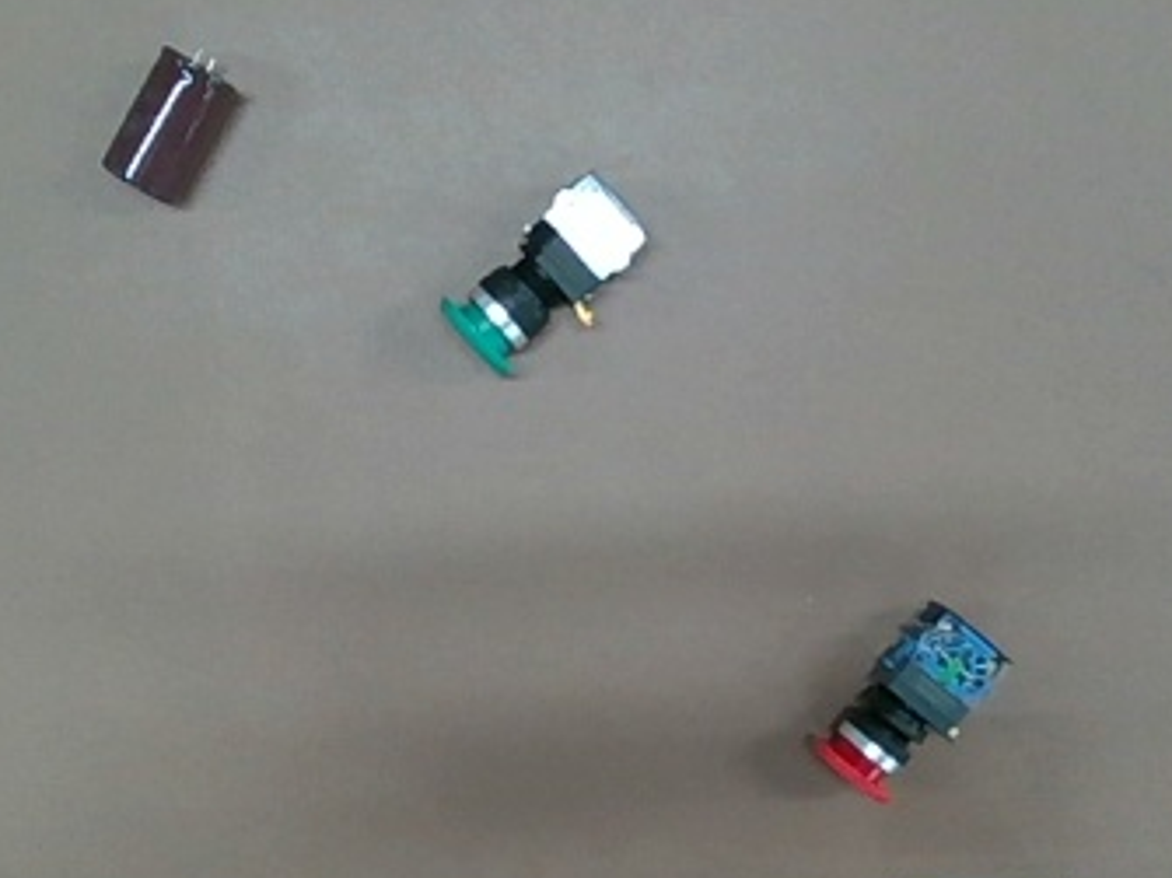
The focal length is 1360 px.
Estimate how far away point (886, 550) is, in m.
0.55
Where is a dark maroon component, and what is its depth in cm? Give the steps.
Pixel: (183, 110)
Opposite edges: (141, 186), (210, 61)
Apparent size = sqrt((210 - 141)^2 + (186 - 61)^2) = 143 px
Physical size ≈ 5.3 cm
Depth = focal length * physical size / apparent size = 1360 * 5.3 / 143 = 50.4 cm
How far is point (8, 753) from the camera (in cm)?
56.5
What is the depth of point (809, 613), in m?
0.55
